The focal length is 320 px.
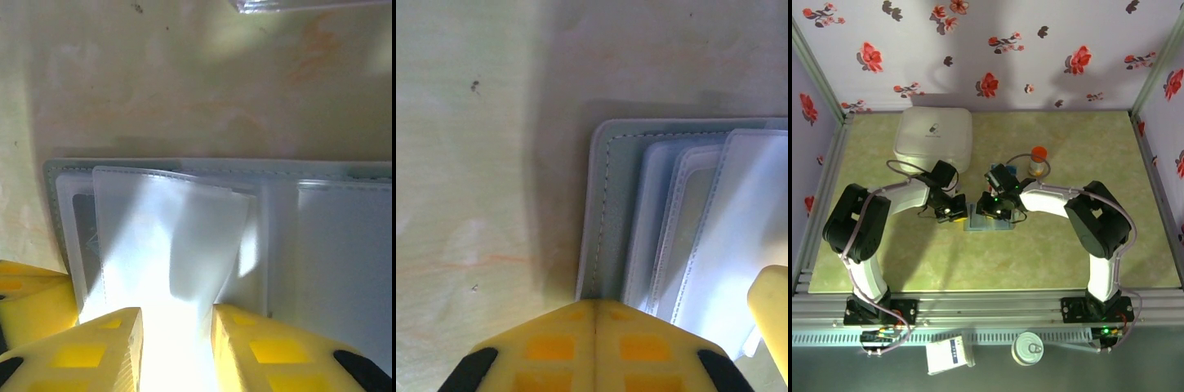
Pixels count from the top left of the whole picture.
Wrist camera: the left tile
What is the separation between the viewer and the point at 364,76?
69 millimetres

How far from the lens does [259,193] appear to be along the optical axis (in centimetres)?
8.5

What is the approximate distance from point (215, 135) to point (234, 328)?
0.049 m

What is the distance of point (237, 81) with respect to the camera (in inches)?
3.20

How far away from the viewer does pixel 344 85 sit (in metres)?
0.071

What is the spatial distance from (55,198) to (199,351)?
0.080 meters

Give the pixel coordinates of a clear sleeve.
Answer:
(170, 237)

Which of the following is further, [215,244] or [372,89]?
[215,244]

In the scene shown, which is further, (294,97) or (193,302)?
(193,302)

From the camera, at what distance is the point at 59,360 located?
0.066 meters

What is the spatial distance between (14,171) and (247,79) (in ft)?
0.358

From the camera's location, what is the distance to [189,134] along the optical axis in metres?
0.091

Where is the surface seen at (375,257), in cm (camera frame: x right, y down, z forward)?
(4.2, 1.4, 7.7)

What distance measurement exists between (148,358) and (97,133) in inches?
3.39

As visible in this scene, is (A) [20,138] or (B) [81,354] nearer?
(B) [81,354]

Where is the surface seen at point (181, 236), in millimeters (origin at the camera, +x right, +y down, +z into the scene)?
(-4, 12, 97)

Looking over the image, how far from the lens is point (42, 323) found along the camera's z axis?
0.343 feet

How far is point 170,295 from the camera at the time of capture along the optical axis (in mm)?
106
